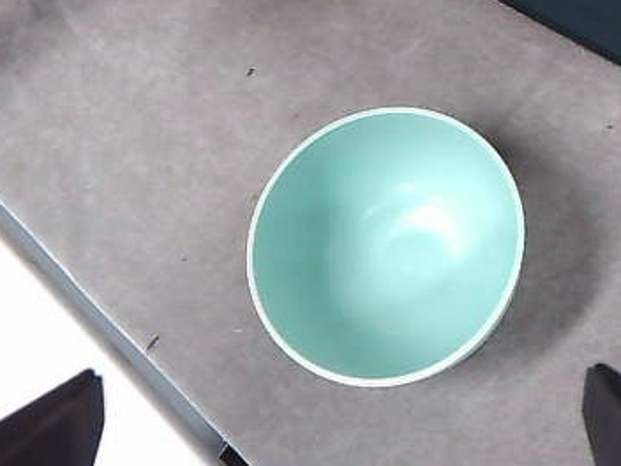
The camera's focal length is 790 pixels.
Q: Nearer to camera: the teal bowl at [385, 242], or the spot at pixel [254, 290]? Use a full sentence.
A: Weighing the teal bowl at [385, 242] against the spot at pixel [254, 290] for camera distance, the nearer is the spot at pixel [254, 290].
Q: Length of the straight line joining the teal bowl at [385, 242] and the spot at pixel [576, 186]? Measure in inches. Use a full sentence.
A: From the teal bowl at [385, 242] to the spot at pixel [576, 186] it is 3.6in.
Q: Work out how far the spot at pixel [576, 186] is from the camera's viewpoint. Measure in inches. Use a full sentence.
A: The z-distance from the camera to the spot at pixel [576, 186] is 14.1in.
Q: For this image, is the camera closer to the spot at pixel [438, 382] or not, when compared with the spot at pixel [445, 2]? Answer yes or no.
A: yes
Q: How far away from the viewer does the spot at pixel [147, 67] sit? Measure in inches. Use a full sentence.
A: In this image, the depth of the spot at pixel [147, 67] is roughly 18.7in.
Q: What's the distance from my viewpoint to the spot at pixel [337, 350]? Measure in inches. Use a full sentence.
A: The z-distance from the camera to the spot at pixel [337, 350] is 13.3in.
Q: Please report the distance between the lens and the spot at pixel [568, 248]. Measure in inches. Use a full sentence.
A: The distance between the lens and the spot at pixel [568, 248] is 13.8in.
